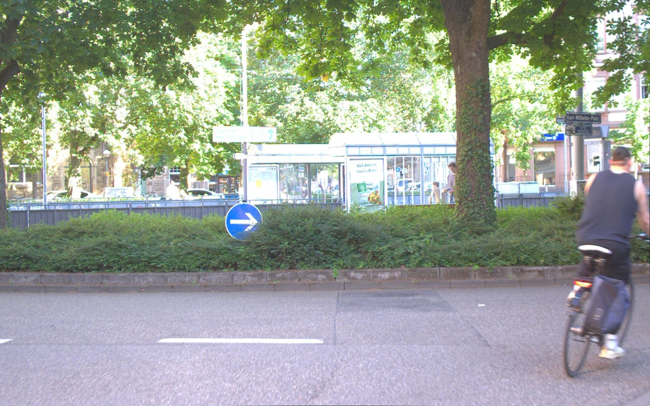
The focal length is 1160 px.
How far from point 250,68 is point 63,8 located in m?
36.2

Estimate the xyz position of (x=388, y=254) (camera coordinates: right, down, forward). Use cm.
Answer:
(98, 82, 1732)

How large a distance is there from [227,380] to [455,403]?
1870 mm

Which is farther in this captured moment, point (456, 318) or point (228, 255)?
point (228, 255)

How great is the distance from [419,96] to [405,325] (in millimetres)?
46849

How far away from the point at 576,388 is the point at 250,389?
2.35 m

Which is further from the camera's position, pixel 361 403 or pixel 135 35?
pixel 135 35

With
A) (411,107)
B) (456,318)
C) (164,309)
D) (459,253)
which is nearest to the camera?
(456,318)

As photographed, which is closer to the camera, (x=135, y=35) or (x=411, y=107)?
(x=135, y=35)

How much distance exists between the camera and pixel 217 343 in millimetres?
10779

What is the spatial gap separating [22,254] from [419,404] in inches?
464

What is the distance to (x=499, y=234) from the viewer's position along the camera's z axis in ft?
59.5

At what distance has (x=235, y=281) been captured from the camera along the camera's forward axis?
17210mm

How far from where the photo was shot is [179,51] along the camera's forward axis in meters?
22.6

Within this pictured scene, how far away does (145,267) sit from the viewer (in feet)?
58.4

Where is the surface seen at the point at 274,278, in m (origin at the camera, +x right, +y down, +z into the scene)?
(-0.72, 1.17, 17.14)

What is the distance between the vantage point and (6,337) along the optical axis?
38.2 ft

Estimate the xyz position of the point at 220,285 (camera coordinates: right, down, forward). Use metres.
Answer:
(-1.51, 1.27, 17.10)

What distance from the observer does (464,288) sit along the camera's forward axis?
1673 cm

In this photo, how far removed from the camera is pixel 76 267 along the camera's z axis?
18054mm

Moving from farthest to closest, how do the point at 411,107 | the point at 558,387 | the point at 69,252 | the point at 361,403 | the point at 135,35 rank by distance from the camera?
the point at 411,107, the point at 135,35, the point at 69,252, the point at 558,387, the point at 361,403

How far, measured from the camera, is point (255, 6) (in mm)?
22113

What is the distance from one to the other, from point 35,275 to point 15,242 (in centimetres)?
117
